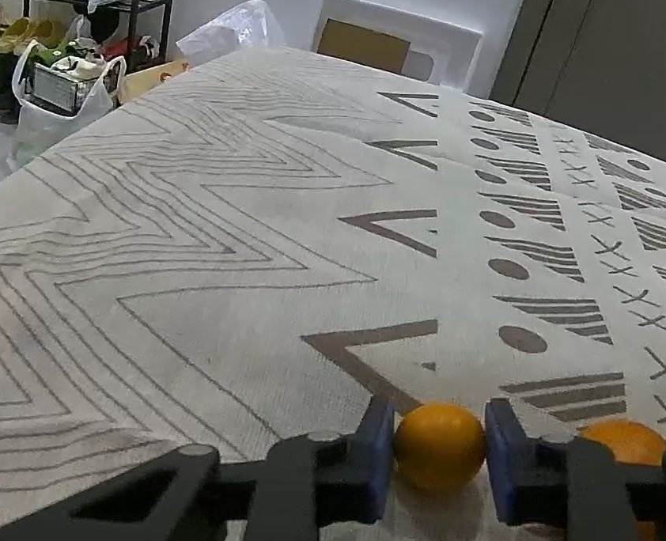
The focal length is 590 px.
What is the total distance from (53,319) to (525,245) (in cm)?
20.6

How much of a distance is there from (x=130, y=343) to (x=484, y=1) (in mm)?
1552

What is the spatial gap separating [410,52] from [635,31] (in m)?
0.64

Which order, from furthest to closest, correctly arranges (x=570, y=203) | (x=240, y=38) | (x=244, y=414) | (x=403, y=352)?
(x=240, y=38), (x=570, y=203), (x=403, y=352), (x=244, y=414)

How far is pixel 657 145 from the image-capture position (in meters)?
1.53

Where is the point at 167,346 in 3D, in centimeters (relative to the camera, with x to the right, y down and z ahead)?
(-5.3, 2.3, 18.0)

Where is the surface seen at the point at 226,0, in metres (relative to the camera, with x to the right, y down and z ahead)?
(-0.344, -0.794, 1.610)

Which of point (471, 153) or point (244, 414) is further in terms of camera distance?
point (471, 153)

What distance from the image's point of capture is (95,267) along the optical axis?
0.662ft

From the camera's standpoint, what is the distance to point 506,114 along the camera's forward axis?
41.5 centimetres

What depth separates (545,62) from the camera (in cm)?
149.8

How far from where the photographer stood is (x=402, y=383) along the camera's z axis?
18.2cm

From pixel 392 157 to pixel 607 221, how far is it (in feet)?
0.42

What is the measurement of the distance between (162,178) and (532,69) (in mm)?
1499

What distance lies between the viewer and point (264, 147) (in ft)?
0.99

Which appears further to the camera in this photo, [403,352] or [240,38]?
[240,38]

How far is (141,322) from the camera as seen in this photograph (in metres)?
0.19

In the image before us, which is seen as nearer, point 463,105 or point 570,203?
point 570,203

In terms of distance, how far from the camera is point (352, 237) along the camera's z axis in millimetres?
247

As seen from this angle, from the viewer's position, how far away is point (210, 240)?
8.88 inches

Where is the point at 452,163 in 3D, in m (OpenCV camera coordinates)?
(0.067, -0.061, 0.326)

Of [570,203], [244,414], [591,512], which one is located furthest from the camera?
[570,203]

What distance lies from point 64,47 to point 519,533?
1.71 metres
